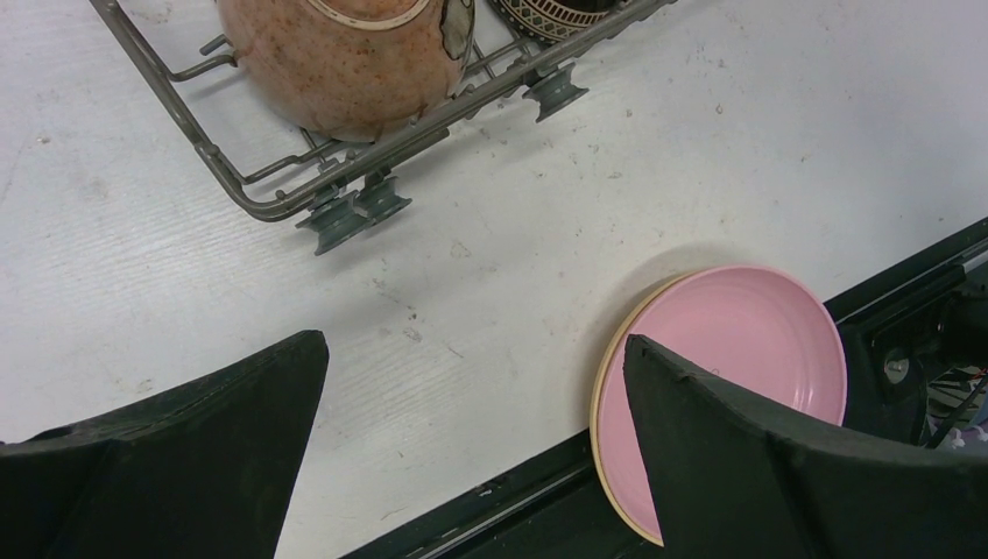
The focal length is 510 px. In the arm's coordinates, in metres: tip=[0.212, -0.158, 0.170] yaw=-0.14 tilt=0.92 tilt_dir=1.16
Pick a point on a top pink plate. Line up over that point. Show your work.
Top pink plate: pixel (735, 317)
Going straight down, the gripper lands at: (395, 310)
Offset right in the picture: about 0.239 m
Offset up in the picture: about -0.008 m
Picture right, in the arm's axes = (cos(yaw), sin(yaw)) = (cos(-0.14), sin(-0.14)) = (0.990, -0.140)
Picture up, in the arm's axes = (-sin(yaw), cos(yaw)) = (0.140, 0.990)
Move = offset right * picture right + offset up * picture up = 0.239 * (0.990, -0.140) + (-0.008) * (0.140, 0.990) = (0.235, -0.041) m
New position = tip + move = (0.212, -0.158) + (0.235, -0.041) = (0.447, -0.199) m
Distance to move = sqrt(0.235^2 + (-0.041)^2) = 0.239 m
Lined up already (within 0.02 m)? 0.239 >= 0.02, so no
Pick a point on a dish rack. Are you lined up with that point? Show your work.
Dish rack: pixel (347, 209)
Going straight down, the gripper lands at: (395, 310)
Offset right in the picture: about -0.033 m
Offset up in the picture: about 0.048 m
Picture right, in the arm's axes = (cos(yaw), sin(yaw)) = (cos(-0.14), sin(-0.14)) = (0.990, -0.140)
Picture up, in the arm's axes = (-sin(yaw), cos(yaw)) = (0.140, 0.990)
Move = offset right * picture right + offset up * picture up = -0.033 * (0.990, -0.140) + 0.048 * (0.140, 0.990) = (-0.026, 0.052) m
New position = tip + move = (0.212, -0.158) + (-0.026, 0.052) = (0.186, -0.106) m
Distance to move = sqrt((-0.026)^2 + 0.052^2) = 0.058 m
Lined up (within 0.02 m)? 0.058 >= 0.02, so no
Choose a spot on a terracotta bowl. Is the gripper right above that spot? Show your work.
Terracotta bowl: pixel (354, 63)
Going straight down, the gripper lands at: (395, 310)
Offset right in the picture: about -0.029 m
Offset up in the picture: about 0.115 m
Picture right, in the arm's axes = (cos(yaw), sin(yaw)) = (cos(-0.14), sin(-0.14)) = (0.990, -0.140)
Picture up, in the arm's axes = (-sin(yaw), cos(yaw)) = (0.140, 0.990)
Move = offset right * picture right + offset up * picture up = -0.029 * (0.990, -0.140) + 0.115 * (0.140, 0.990) = (-0.013, 0.118) m
New position = tip + move = (0.212, -0.158) + (-0.013, 0.118) = (0.199, -0.040) m
Distance to move = sqrt((-0.013)^2 + 0.118^2) = 0.119 m
Lined up (within 0.02 m)? 0.119 >= 0.02, so no
